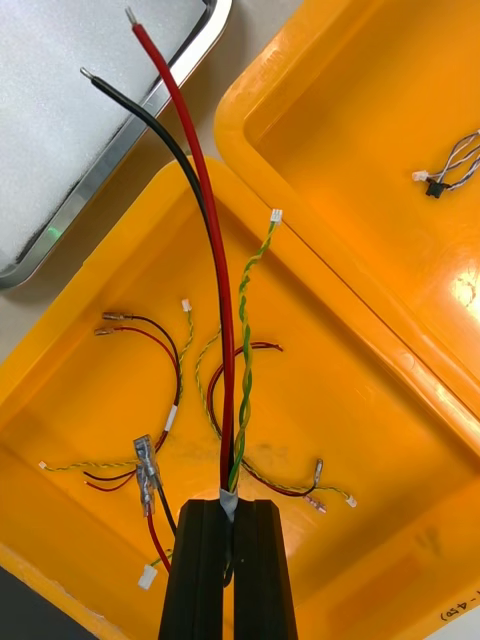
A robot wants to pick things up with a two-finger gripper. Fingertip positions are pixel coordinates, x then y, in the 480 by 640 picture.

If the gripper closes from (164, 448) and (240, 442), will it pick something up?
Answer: No

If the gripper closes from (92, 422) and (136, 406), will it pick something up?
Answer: No

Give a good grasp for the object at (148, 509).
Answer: [[132, 482], [178, 479]]

